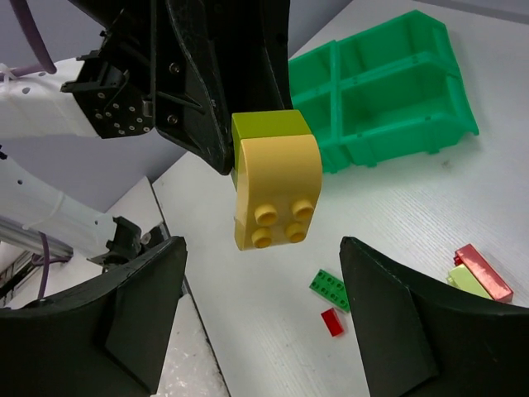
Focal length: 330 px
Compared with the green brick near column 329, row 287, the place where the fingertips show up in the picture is higher.
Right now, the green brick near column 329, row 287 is 324 mm from the gripper tips.
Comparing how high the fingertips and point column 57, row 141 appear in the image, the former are lower.
